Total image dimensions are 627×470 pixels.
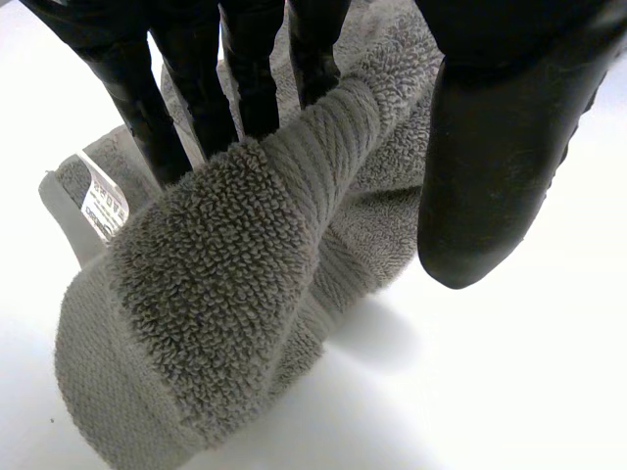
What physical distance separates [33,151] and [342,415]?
1.047ft

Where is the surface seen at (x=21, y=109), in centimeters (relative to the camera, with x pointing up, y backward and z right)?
(12.0, -35.3, -27.2)

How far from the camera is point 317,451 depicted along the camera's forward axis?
173mm

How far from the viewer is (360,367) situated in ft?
0.613

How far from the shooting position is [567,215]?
208mm

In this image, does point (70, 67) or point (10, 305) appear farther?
point (70, 67)

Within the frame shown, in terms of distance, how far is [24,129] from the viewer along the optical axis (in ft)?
1.097

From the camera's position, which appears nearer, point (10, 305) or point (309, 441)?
point (309, 441)

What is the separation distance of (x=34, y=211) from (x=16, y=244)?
0.090 ft

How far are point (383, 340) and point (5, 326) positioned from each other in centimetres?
22.1

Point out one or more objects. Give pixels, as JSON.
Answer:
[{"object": "white label", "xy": [97, 200]}, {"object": "towel", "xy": [225, 294]}]

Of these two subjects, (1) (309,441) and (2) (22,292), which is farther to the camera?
(2) (22,292)

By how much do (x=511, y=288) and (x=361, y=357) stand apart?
85 mm

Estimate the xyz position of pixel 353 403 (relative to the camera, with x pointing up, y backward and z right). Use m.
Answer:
(-0.078, -0.180, 0.018)

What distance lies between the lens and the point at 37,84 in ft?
1.219

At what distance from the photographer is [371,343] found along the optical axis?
0.627 feet

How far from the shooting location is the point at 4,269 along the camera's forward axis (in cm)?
24.9

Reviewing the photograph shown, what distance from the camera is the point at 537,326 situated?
0.612 ft
